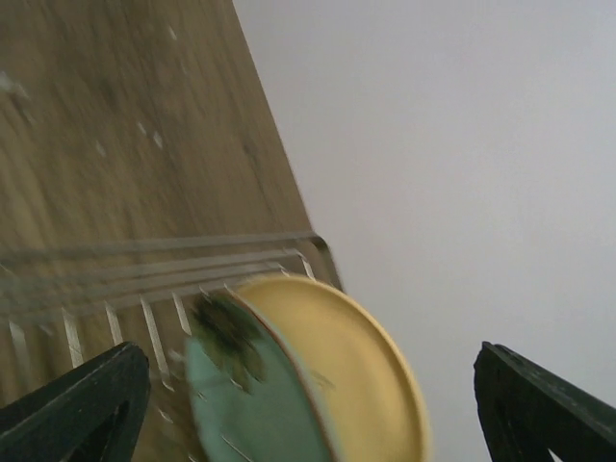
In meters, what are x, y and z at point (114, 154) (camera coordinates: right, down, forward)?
(-0.188, -0.075, 0.366)

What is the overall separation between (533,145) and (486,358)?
0.401 meters

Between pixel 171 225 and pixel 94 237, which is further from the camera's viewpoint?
pixel 171 225

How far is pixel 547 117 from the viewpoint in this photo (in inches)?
15.71

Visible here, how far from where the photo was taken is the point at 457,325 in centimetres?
47.2

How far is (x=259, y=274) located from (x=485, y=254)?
27.4cm

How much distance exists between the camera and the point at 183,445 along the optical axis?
1.036 feet

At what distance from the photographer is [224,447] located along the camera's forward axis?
0.277 m

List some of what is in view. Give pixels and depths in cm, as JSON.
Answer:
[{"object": "mint plate", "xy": [256, 404], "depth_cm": 25.4}]

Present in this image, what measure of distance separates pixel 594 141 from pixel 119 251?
47.5 centimetres

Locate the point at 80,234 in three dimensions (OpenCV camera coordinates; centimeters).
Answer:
(-19.0, 0.3, 31.4)

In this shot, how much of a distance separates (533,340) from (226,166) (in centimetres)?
42.2

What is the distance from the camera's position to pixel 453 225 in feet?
1.530

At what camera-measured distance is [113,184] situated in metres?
0.355

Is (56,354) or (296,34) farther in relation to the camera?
(296,34)

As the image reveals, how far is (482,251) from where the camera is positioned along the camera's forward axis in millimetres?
449

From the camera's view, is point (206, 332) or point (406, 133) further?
point (406, 133)

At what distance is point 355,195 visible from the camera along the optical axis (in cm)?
54.4
